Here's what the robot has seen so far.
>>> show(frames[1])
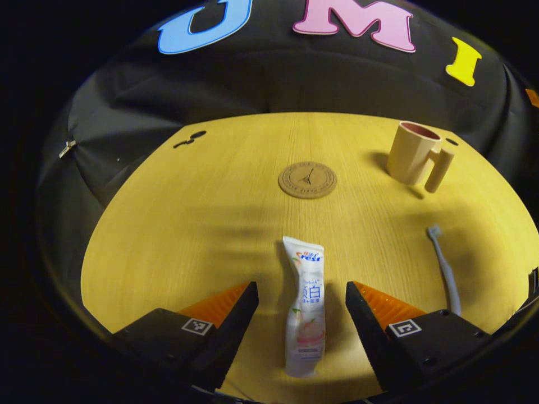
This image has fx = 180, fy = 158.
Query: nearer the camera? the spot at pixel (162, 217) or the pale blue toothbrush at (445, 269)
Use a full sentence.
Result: In this photo, of the spot at pixel (162, 217) and the pale blue toothbrush at (445, 269), the one closer to the camera is the pale blue toothbrush at (445, 269).
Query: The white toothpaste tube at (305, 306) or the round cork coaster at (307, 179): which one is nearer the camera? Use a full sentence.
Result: In this photo, of the white toothpaste tube at (305, 306) and the round cork coaster at (307, 179), the one closer to the camera is the white toothpaste tube.
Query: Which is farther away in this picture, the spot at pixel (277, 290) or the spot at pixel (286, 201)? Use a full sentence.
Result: Of the pair the spot at pixel (277, 290) and the spot at pixel (286, 201), the one farther out is the spot at pixel (286, 201).
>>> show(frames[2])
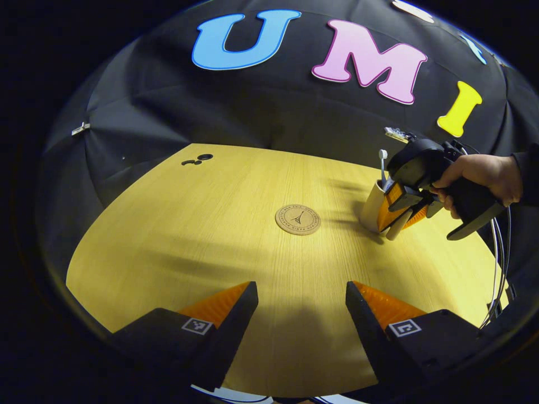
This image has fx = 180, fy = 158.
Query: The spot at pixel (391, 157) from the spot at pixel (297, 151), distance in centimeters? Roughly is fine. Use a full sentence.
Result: Between the spot at pixel (391, 157) and the spot at pixel (297, 151), the distance is 36 centimetres.
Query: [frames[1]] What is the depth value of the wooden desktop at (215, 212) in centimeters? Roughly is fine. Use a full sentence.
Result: In camera coordinates, the wooden desktop at (215, 212) has a depth of 25 centimetres.
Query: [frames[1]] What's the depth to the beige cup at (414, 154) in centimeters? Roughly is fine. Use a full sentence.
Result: The beige cup at (414, 154) lies at roughly 19 centimetres from the camera.
